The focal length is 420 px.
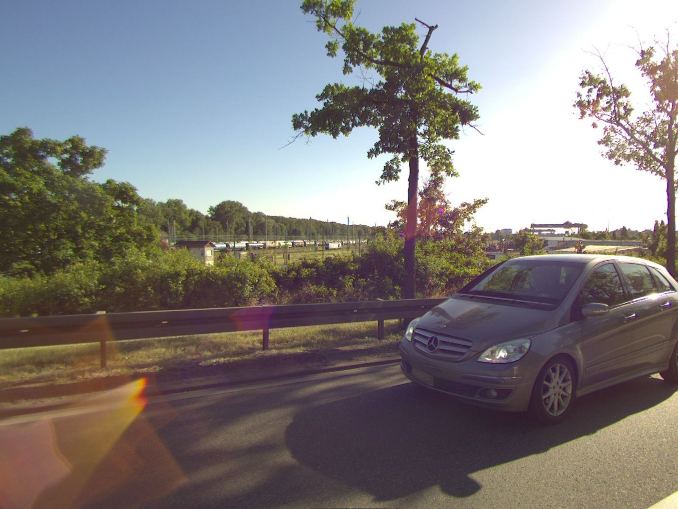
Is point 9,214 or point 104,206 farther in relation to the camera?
point 9,214

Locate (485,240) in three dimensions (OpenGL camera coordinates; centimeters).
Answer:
(578, 54, -1614)

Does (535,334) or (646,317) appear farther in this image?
(646,317)

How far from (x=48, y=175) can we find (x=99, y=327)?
412 inches

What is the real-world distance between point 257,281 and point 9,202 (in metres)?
9.60

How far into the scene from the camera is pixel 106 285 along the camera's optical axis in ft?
28.1

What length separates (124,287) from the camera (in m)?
8.94

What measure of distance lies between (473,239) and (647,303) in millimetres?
10945

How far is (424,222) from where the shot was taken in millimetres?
16052

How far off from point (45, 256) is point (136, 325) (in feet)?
39.5

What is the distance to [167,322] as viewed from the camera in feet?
16.7

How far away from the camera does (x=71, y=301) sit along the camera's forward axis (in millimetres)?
8157

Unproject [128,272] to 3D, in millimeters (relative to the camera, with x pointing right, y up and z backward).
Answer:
(-4403, -352, -8976)

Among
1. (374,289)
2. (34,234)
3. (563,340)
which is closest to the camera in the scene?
(563,340)

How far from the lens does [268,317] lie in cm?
571

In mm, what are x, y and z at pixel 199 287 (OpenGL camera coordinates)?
(-3146, -721, -9606)

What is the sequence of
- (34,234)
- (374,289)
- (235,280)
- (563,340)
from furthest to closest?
(34,234) > (374,289) > (235,280) > (563,340)

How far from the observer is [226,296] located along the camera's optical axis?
31.1 ft

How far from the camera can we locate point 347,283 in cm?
1124

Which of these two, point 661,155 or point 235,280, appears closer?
point 235,280

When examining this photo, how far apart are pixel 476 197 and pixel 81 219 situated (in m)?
14.0

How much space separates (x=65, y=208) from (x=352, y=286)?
971cm

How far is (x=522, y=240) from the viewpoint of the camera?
2434 centimetres
